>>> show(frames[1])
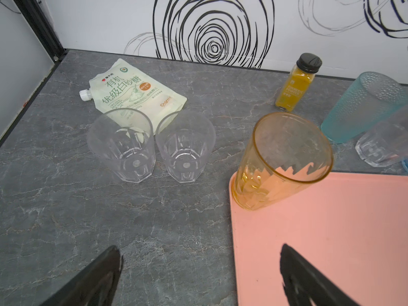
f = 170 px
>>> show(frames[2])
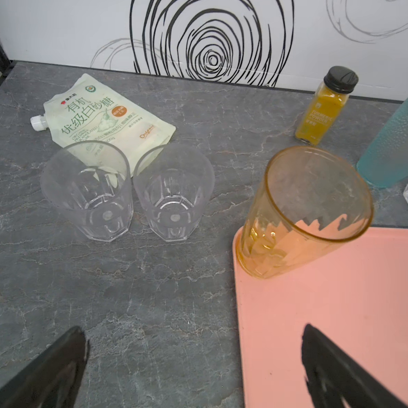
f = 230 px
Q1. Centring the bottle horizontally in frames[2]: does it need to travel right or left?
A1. Left.

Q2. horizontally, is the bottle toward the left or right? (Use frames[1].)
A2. Right.

